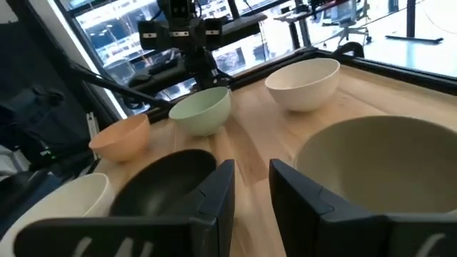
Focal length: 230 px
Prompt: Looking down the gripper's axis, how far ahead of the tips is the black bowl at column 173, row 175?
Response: Looks like 23.2 centimeters.

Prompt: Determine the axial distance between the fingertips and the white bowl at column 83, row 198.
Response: Close to 23.7 centimeters.

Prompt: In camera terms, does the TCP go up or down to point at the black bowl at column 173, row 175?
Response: Needs to go down.

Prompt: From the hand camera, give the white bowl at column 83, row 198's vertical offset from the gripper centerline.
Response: Roughly 20.1 centimeters down.

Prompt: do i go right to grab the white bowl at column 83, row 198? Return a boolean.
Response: false

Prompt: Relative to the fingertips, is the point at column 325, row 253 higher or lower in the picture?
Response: The point at column 325, row 253 is lower in the picture.

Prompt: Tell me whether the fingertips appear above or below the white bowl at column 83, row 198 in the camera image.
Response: The fingertips appear above the white bowl at column 83, row 198 in the camera image.

